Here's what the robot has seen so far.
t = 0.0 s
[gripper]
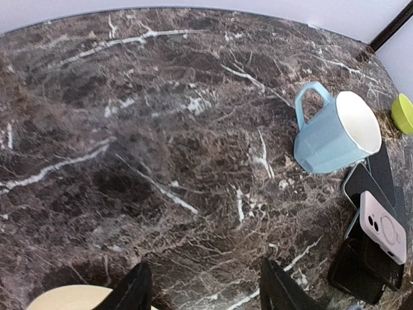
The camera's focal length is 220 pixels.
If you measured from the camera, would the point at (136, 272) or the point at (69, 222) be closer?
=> The point at (136, 272) is the nearer one.
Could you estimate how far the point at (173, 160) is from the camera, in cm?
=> 26.4 centimeters.
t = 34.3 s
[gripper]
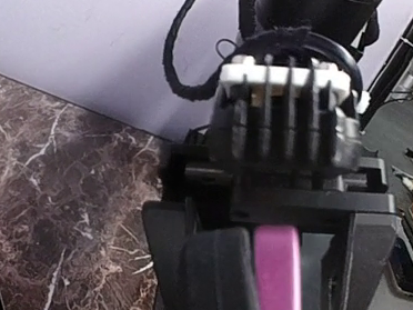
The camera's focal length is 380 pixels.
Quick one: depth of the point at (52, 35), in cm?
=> The camera is 68.7 centimeters from the point at (52, 35).
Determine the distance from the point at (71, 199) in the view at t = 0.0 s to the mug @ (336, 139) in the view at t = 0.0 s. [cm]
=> That's roughly 30.2 centimeters.
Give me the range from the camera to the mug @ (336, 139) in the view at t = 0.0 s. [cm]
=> It's 21.1 centimeters away.
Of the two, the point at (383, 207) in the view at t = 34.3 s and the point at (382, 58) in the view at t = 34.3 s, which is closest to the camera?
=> The point at (383, 207) in the view at t = 34.3 s is closer.
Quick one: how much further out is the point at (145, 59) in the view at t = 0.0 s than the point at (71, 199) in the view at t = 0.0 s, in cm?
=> 8.9 centimeters behind.
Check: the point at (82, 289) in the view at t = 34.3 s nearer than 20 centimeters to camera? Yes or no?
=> no
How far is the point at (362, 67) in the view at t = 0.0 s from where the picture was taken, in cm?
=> It's about 47.5 centimeters away.
